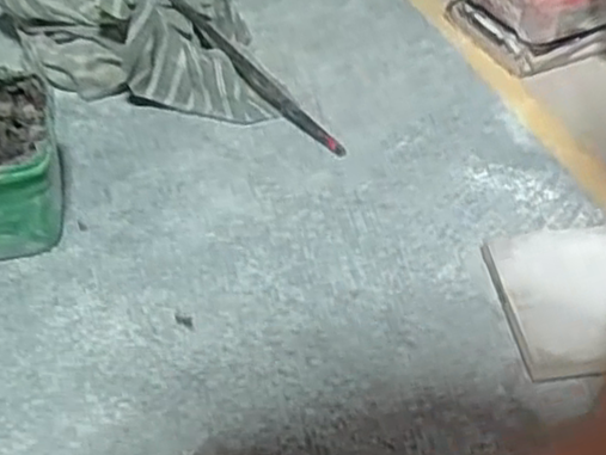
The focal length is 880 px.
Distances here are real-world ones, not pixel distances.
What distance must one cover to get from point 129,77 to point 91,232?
142 mm

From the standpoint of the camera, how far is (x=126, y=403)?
0.455 m

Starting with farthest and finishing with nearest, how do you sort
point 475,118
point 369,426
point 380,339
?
1. point 475,118
2. point 380,339
3. point 369,426

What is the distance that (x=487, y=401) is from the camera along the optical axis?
1.475ft

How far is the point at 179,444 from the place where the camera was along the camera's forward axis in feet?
1.427

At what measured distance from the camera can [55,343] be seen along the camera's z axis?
486 mm

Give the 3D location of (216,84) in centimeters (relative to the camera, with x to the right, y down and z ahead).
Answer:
(-6.1, -10.1, 63.3)

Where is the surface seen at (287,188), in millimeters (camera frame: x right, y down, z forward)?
(-10, -26, 582)

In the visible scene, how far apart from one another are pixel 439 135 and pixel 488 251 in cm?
12.6

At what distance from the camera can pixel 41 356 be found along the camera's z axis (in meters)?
0.479

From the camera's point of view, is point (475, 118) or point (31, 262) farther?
point (475, 118)

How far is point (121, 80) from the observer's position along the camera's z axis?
645 millimetres

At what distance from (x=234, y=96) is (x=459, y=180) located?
0.567 ft

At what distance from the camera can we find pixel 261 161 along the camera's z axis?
1.969 feet

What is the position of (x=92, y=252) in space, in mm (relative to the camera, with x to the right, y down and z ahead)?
(-127, 15, 537)

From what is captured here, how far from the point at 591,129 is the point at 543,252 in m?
0.152

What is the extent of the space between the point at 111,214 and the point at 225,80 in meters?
0.135

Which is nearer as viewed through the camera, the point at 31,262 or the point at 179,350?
the point at 179,350

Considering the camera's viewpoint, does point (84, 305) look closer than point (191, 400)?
No

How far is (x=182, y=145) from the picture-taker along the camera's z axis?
61.3 cm

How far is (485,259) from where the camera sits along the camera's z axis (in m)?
0.525

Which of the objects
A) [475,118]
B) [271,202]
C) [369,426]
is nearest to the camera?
[369,426]

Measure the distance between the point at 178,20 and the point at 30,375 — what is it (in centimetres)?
30.7
